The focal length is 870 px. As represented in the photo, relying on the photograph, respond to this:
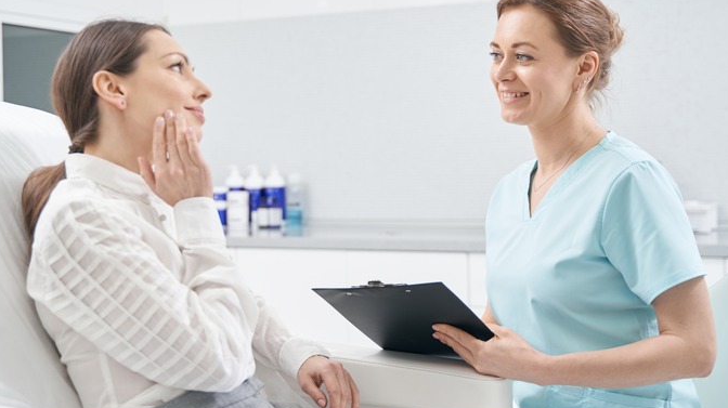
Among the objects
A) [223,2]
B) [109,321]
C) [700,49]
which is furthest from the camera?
[223,2]

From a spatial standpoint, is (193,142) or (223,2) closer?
(193,142)

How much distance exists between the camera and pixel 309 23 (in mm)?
3259

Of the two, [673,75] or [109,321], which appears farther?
[673,75]

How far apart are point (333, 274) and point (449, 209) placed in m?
0.56

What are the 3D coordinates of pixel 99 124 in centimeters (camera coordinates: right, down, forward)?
(-41, -12, 133)

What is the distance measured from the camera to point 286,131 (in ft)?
10.8

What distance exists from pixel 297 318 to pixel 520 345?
5.13 feet

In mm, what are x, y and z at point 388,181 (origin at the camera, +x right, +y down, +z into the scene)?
(89, -83, 3172)

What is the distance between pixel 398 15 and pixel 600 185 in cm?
188

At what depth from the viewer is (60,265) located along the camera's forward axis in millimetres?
1125

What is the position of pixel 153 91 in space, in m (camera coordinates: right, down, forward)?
(-0.32, -0.17, 1.32)

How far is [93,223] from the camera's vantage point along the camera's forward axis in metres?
1.14

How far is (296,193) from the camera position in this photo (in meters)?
3.27

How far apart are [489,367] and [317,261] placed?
4.80 ft

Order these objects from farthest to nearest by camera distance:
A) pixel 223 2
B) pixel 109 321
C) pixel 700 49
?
pixel 223 2, pixel 700 49, pixel 109 321

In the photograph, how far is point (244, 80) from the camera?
3.38 meters

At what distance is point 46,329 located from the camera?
122 cm

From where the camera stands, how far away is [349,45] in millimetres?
3208

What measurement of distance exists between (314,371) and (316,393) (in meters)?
0.04

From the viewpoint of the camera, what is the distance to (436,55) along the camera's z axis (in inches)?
122

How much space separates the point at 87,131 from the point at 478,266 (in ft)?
4.88
